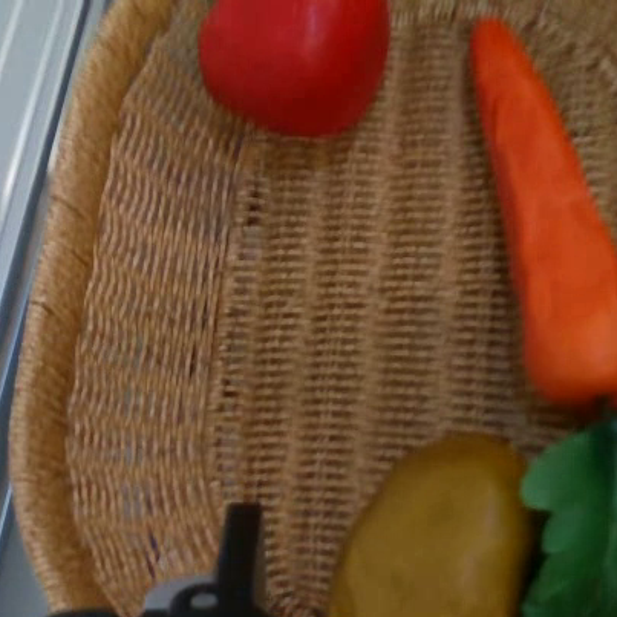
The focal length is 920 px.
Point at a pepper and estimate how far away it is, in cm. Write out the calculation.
Location: (294, 65)
Opposite edges: (201, 68), (383, 68)
Span in pixels = 383 - 201 = 182 px
Real span ~ 7.4 cm
Distance = focal length * real span / span in pixels = 920 * 7.4 / 182 = 37.4 cm
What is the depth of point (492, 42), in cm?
36.7
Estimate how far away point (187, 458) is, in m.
0.371
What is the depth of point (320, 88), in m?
0.358
